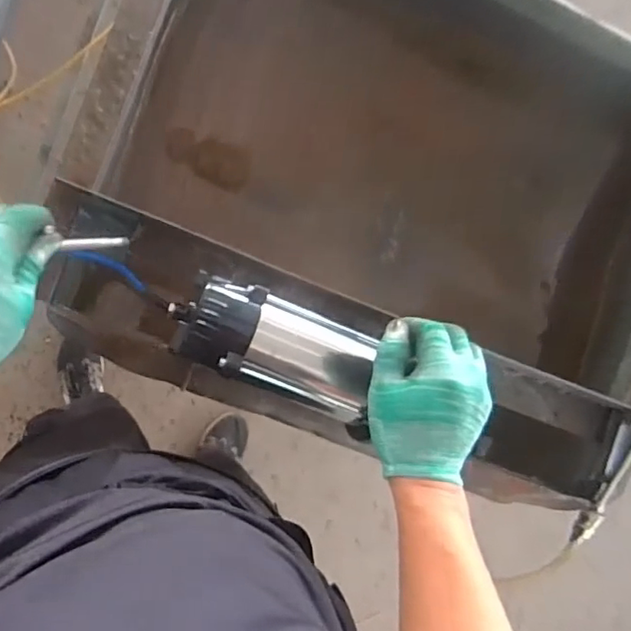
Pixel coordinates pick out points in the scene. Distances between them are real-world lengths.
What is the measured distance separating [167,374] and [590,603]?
163.3 cm

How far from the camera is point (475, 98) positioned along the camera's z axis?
2.677 feet

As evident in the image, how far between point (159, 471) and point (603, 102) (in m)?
0.75

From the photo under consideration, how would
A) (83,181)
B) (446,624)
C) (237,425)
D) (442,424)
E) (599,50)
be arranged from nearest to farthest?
(446,624) < (442,424) < (83,181) < (599,50) < (237,425)

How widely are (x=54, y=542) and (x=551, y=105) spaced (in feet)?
2.66

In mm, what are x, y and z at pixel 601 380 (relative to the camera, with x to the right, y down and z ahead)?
(362, 90, 808)

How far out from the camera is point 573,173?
34.16 inches

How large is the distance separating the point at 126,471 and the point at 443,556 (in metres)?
0.26

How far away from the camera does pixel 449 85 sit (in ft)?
2.63

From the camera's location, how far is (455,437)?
17.97 inches

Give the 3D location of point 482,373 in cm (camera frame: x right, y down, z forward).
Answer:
(12.9, 5.0, 48.6)

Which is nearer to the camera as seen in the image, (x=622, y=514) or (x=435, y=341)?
(x=435, y=341)

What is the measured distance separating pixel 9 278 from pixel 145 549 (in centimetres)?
22.2

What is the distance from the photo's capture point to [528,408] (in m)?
0.71

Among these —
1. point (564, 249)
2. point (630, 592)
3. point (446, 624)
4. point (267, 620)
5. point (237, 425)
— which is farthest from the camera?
point (630, 592)

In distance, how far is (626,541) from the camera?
5.769ft

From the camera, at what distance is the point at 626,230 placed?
866 mm

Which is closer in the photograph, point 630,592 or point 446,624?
point 446,624

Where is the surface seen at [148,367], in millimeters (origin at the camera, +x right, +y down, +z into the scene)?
(-182, 58, 564)

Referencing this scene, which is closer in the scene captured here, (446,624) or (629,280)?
(446,624)

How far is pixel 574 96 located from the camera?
2.703 ft

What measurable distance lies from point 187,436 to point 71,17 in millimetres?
1025

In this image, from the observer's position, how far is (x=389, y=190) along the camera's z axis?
84.5cm
